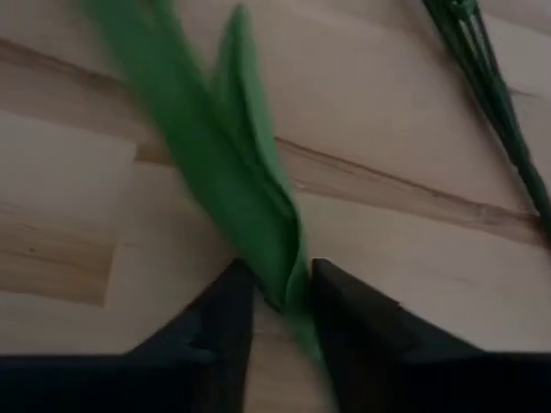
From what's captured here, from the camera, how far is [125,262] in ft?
0.288

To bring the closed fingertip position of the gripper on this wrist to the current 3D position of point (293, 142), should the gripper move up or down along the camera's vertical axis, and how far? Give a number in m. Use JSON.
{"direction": "up", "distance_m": 0.036}

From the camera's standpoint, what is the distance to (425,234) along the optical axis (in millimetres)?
109

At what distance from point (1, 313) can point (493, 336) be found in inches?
5.36

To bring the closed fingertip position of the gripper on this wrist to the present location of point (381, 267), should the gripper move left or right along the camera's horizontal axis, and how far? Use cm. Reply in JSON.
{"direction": "right", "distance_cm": 2.8}

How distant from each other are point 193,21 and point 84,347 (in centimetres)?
8.6

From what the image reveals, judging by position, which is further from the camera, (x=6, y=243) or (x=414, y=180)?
(x=414, y=180)

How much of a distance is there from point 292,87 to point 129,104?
0.041 metres

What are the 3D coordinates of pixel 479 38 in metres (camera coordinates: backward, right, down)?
(-0.110, 0.058, -0.048)

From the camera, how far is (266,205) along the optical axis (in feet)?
0.307

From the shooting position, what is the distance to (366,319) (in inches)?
2.78

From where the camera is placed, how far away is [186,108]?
0.088 meters

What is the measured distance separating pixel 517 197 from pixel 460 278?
0.030 metres

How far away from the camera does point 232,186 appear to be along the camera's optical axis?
3.62 inches

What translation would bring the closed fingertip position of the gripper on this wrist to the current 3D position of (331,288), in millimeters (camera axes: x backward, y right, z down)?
(22, 11, -1)

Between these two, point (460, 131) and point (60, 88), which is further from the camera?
point (460, 131)

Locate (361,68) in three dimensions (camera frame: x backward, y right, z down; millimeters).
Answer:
(-103, 23, -38)

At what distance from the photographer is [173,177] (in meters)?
0.089

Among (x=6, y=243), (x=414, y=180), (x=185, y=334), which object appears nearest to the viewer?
(x=185, y=334)

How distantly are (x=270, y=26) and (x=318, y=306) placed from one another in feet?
0.243

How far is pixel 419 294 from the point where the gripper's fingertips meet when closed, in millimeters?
40

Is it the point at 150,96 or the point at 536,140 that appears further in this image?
the point at 536,140

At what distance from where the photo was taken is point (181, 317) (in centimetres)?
6.7

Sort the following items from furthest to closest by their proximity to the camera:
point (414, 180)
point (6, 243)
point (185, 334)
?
point (414, 180) > point (6, 243) > point (185, 334)

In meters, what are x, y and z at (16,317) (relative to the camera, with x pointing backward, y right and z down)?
(-0.085, -0.063, 0.027)

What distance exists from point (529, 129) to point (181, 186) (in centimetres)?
10.4

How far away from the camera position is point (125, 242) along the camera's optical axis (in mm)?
87
